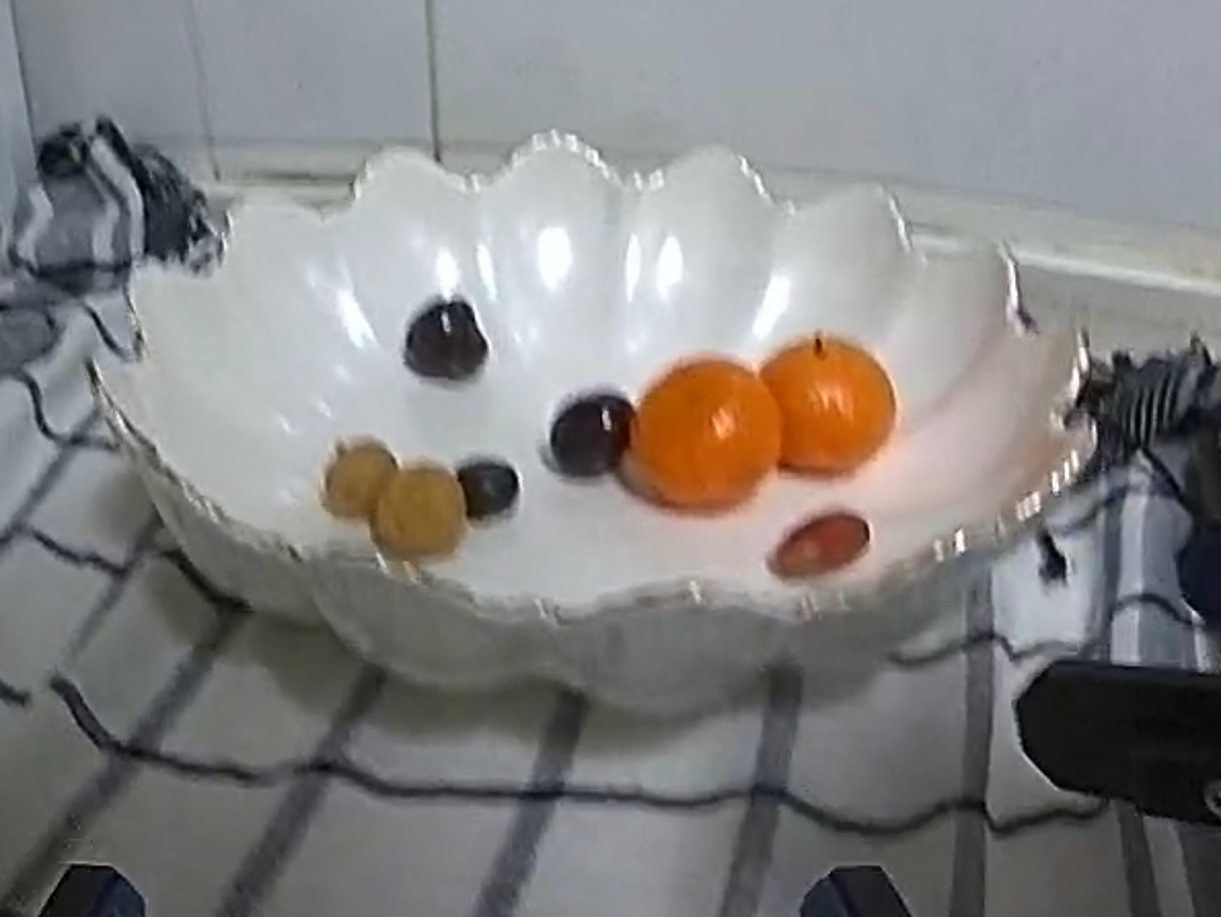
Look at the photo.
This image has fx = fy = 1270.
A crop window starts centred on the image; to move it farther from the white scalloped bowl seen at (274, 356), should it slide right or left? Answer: right
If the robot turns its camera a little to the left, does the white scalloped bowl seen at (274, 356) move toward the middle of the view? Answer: yes
